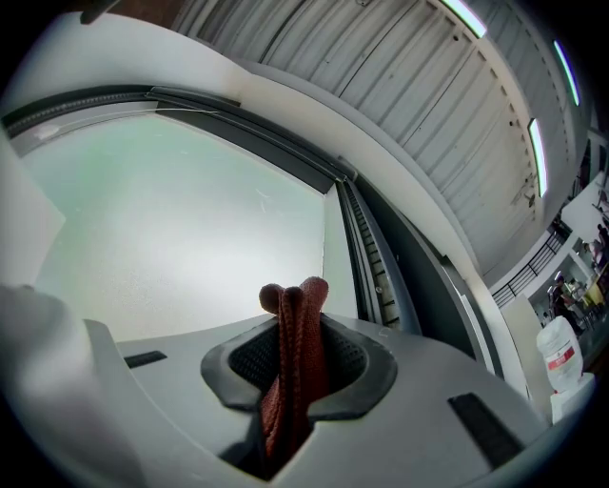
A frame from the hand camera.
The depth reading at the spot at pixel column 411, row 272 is 12.2 cm.
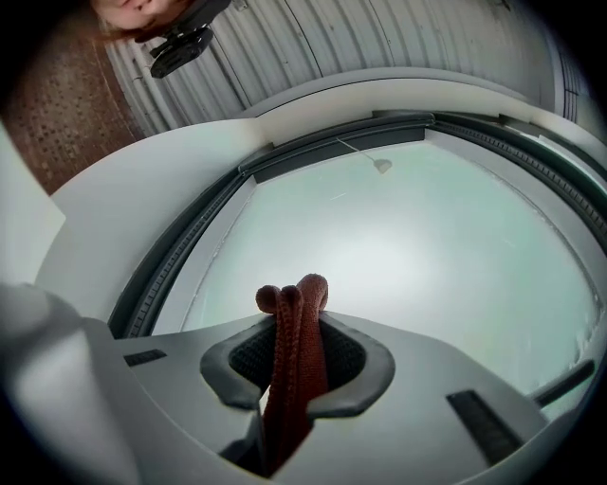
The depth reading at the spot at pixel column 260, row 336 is 7.0 cm.
